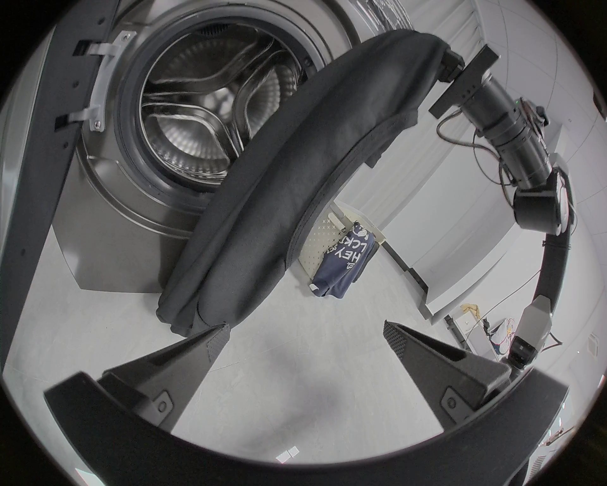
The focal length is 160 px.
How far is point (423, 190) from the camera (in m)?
1.89
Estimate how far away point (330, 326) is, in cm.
64.6
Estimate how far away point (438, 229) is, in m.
1.82
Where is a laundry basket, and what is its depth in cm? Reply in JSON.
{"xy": [322, 237], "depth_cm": 73.7}
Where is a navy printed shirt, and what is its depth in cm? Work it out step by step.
Pixel: (346, 266)
Endpoints: (320, 296), (365, 228)
Size in the image = √((365 − 320)² + (296 − 228)²) = 82 px
True size ≈ 32.9 cm
Depth = focal length × true size ÷ size in the image = 160 × 32.9 ÷ 82 = 64.2 cm
